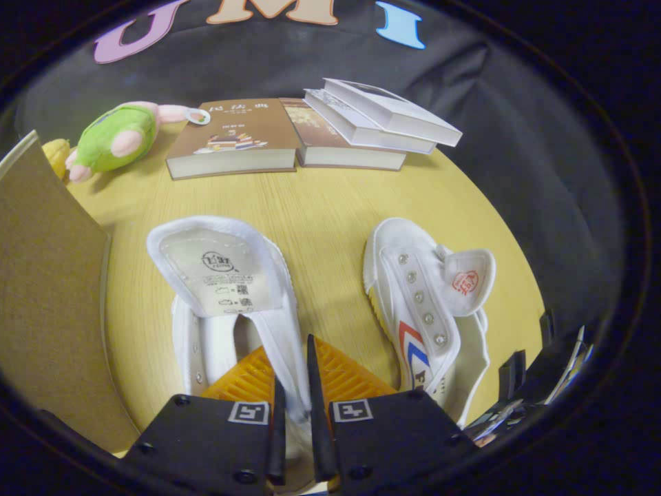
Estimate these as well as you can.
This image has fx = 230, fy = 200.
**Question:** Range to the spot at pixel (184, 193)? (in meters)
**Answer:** 0.222 m.

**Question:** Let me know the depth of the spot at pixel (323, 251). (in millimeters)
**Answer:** 231 mm.

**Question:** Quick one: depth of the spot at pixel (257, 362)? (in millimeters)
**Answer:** 101 mm.

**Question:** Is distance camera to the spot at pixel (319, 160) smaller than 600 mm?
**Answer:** Yes.

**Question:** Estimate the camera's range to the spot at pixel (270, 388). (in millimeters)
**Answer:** 80 mm.

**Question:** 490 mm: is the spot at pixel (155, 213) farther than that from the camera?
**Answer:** No.

